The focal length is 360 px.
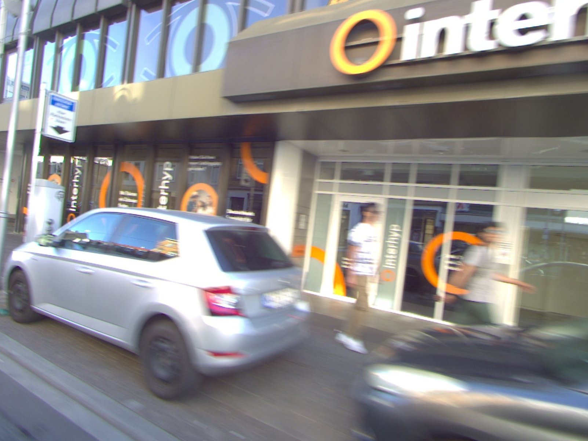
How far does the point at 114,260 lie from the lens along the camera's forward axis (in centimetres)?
328

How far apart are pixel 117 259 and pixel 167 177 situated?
587 cm

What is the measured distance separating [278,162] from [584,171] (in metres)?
5.39

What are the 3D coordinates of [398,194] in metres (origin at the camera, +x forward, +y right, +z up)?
(7.35, 2.09, 0.50)

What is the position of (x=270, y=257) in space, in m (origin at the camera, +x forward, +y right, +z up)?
(3.33, -0.22, -0.33)

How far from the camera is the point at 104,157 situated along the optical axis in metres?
10.8

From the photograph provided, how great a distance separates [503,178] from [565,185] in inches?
77.2

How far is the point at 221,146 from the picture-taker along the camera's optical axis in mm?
8124

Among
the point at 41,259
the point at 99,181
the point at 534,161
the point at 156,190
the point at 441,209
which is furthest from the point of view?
the point at 441,209

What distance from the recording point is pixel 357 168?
8127 millimetres

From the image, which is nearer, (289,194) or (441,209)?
(289,194)

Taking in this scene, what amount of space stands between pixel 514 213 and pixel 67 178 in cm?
1179

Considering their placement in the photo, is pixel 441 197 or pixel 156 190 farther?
pixel 156 190

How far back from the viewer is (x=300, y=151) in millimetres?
7517

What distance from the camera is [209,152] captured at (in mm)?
8900

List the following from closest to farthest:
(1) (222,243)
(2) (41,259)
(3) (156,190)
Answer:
(1) (222,243), (2) (41,259), (3) (156,190)

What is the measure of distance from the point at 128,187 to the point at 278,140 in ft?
17.0

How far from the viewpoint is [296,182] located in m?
7.51

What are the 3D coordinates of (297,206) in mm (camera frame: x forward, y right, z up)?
(7550, 63, 284)

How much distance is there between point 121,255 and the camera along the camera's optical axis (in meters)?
3.35

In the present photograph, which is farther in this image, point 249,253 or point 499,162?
point 499,162

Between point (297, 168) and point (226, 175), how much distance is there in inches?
59.7

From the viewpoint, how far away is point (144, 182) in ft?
29.9
